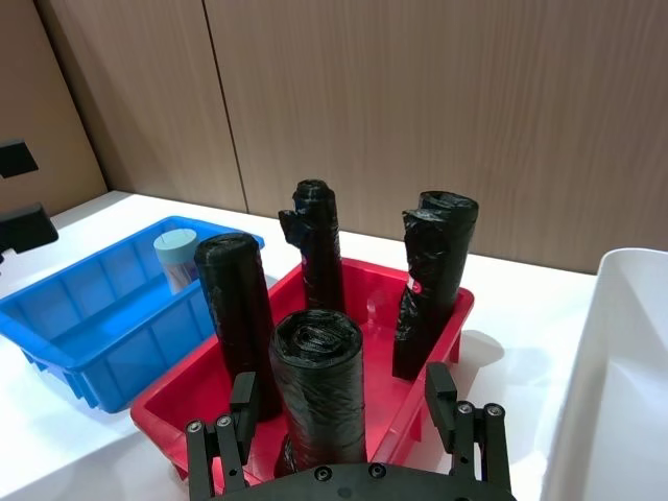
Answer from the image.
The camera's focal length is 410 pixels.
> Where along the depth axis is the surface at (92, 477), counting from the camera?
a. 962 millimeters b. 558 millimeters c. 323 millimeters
c
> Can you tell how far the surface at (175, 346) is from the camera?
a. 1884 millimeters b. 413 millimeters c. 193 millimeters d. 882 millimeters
b
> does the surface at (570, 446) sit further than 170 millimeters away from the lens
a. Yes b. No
a
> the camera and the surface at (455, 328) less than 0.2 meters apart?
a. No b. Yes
a
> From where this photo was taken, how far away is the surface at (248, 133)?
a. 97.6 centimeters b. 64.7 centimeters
b
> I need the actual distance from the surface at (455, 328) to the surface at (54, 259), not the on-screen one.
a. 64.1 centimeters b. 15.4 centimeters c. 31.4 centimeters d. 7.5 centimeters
a
